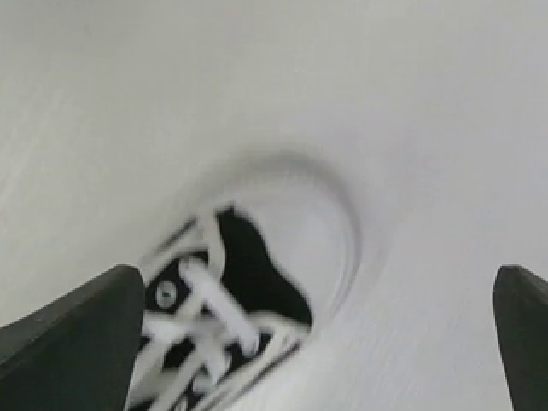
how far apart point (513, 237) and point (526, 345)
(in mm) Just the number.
276
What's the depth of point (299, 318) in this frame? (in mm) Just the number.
327
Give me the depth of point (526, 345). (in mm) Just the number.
124
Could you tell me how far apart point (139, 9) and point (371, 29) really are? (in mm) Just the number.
122
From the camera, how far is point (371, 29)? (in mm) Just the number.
358
